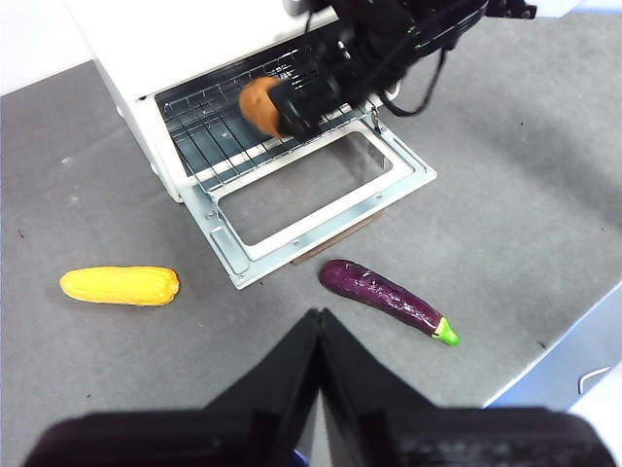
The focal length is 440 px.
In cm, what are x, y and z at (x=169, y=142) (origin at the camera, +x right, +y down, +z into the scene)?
(-16.4, -10.1, 48.7)

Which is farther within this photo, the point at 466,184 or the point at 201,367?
the point at 466,184

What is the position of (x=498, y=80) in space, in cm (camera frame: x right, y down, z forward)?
(29.3, -25.1, 72.3)

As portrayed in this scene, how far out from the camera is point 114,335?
0.509 metres

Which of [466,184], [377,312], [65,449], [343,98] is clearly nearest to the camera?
[65,449]

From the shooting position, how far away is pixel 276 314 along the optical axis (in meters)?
0.520

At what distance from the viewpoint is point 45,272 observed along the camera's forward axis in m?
0.551

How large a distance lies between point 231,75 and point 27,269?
386 millimetres

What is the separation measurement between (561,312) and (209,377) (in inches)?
16.07

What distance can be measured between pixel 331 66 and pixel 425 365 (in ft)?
1.070

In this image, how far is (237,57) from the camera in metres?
0.442

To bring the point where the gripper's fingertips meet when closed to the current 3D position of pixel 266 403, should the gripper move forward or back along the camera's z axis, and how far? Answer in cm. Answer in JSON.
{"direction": "back", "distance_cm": 4.4}

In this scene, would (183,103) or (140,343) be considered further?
(183,103)

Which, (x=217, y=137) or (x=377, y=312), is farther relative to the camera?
(x=217, y=137)

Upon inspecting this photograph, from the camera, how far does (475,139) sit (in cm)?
65.8

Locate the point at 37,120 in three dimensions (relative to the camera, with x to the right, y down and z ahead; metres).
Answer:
(-0.437, -0.178, 0.690)

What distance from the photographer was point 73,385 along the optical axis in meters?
0.480

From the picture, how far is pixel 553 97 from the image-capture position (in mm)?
700

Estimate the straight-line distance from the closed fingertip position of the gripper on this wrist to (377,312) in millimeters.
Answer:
406

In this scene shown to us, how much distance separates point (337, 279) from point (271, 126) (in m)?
0.185

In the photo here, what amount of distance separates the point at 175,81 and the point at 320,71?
0.140 metres

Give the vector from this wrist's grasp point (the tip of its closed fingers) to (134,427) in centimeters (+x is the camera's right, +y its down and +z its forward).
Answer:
(-2.4, -0.6, -6.8)

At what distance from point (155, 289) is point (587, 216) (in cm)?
55.2

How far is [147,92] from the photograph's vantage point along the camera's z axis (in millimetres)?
418

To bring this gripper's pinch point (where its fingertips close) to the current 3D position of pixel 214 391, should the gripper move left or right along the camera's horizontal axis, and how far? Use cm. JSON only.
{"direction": "left", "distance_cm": 11.3}

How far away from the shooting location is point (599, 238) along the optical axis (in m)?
0.567

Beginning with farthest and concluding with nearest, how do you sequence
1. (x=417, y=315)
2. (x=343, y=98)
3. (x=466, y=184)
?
(x=466, y=184), (x=417, y=315), (x=343, y=98)
